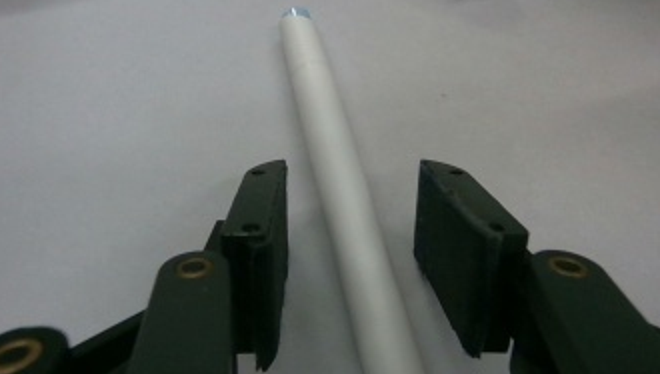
Between pixel (573, 91) and pixel (331, 311), the one lying at greater depth is pixel (573, 91).
Between pixel (267, 357) and pixel (413, 197), the one lying at greater depth is pixel (413, 197).
Between pixel (467, 59) and pixel (603, 311), the one lying at greater depth is pixel (467, 59).
By my estimate, pixel (209, 3) is 16.1 cm from the camera.
